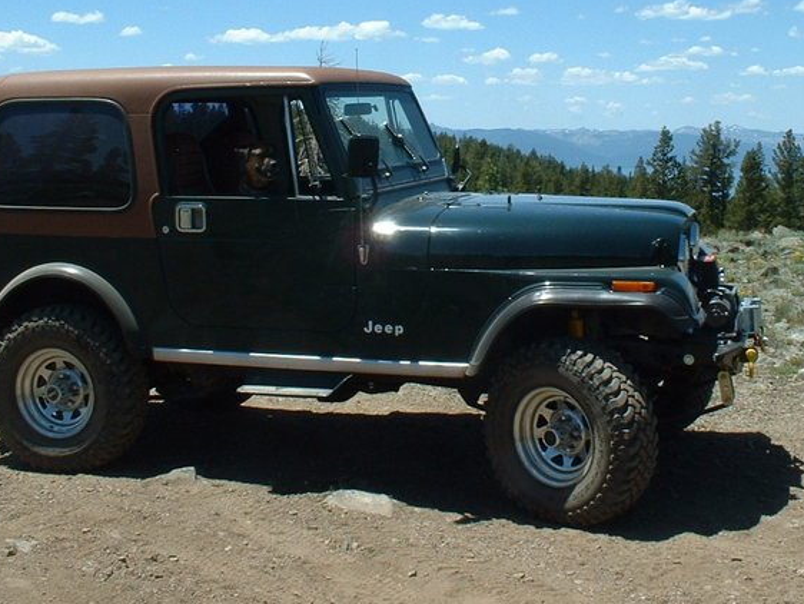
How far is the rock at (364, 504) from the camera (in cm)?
580.9
